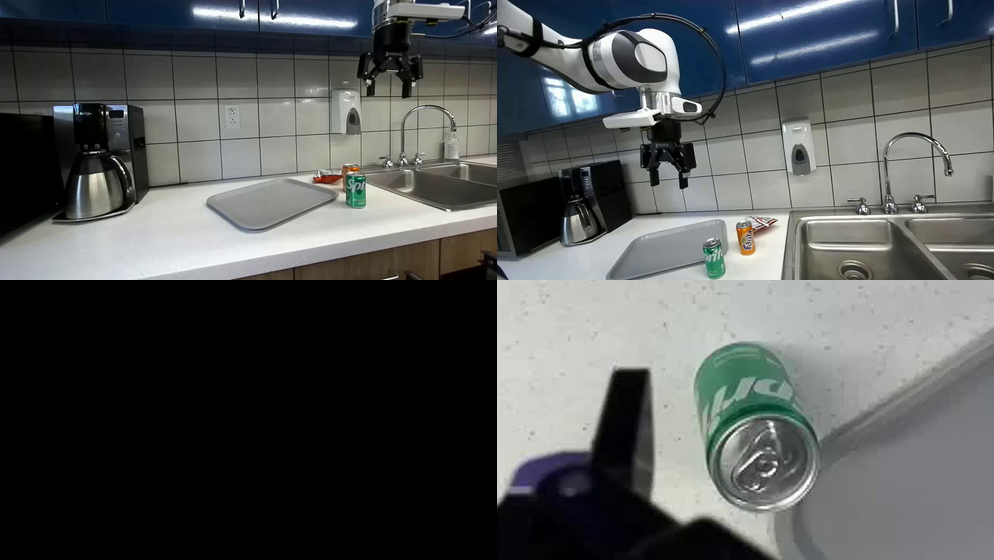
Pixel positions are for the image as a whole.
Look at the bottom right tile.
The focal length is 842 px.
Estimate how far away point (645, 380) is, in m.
0.149
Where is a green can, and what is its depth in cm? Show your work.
Location: (752, 416)
Endpoints: (702, 437), (806, 417)
Size in pixels = √((806 - 702)² + (437 - 417)²) = 106 px
Physical size ≈ 5.3 cm
Distance = focal length × physical size / size in pixels = 842 × 5.3 / 106 = 42.1 cm
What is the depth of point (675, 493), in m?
0.534
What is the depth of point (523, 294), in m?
0.485
